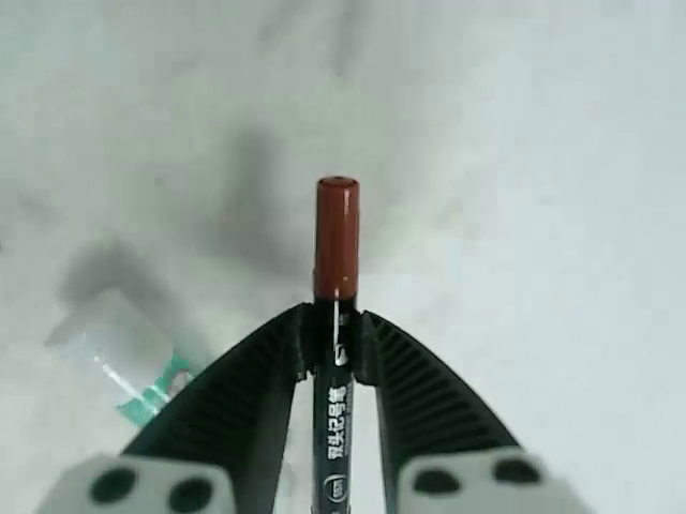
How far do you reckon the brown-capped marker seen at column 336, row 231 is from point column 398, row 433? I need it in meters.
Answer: The estimated distance from point column 398, row 433 to the brown-capped marker seen at column 336, row 231 is 0.048 m.
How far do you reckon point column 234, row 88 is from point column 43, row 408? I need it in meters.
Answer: The estimated distance from point column 43, row 408 to point column 234, row 88 is 0.099 m.
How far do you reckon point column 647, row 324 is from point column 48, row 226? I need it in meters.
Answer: The estimated distance from point column 48, row 226 to point column 647, row 324 is 0.214 m.
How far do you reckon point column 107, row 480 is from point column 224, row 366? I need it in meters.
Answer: The estimated distance from point column 224, row 366 to point column 107, row 480 is 0.035 m.
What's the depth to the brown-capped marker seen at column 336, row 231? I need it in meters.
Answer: From where the picture was taken, the brown-capped marker seen at column 336, row 231 is about 0.116 m away.
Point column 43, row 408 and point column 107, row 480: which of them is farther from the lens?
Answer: Measured from the camera, the farther of point column 43, row 408 and point column 107, row 480 is point column 43, row 408.
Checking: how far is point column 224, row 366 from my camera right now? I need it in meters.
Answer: Point column 224, row 366 lies at roughly 0.103 m from the camera.
